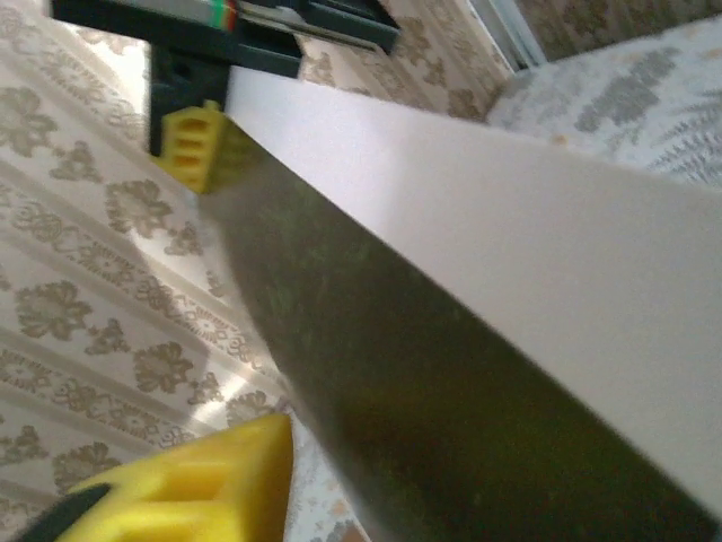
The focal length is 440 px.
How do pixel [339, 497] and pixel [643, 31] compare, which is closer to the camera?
pixel [339, 497]

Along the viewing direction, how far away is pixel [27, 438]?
approx. 18.8 inches

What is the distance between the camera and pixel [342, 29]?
approx. 5.5 inches

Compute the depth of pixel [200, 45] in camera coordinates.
approx. 5.1 inches

